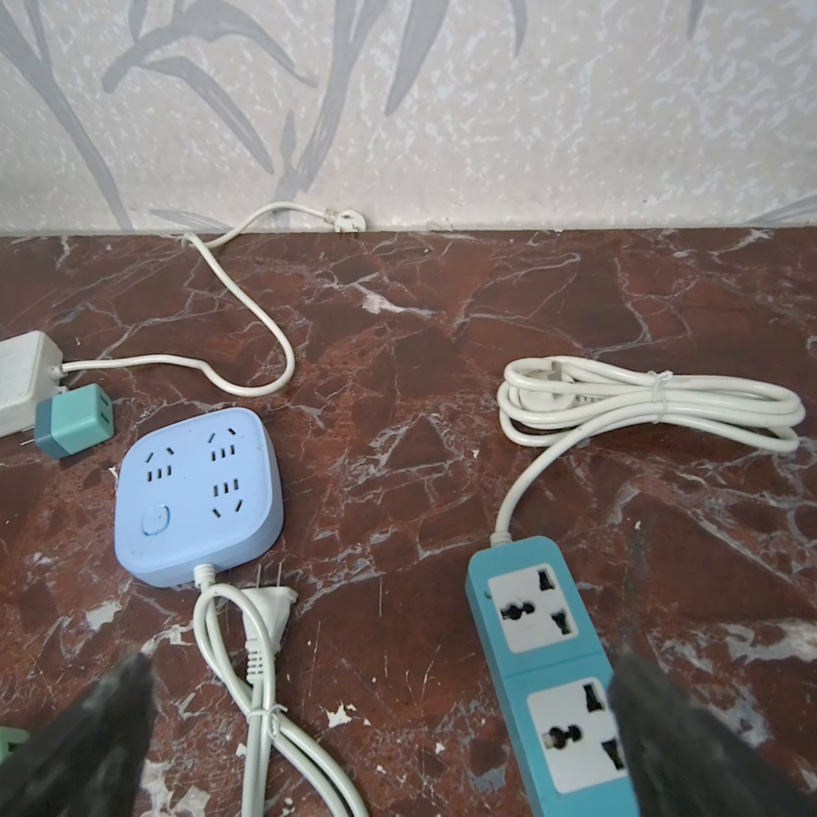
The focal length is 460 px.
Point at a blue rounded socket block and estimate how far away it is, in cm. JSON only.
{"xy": [201, 508], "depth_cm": 28.0}
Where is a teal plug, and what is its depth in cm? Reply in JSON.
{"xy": [73, 415], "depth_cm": 34.1}
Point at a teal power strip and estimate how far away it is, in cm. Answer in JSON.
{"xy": [551, 670], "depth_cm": 20.9}
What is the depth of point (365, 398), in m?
0.350
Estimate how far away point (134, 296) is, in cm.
46.1
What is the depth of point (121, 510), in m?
0.286
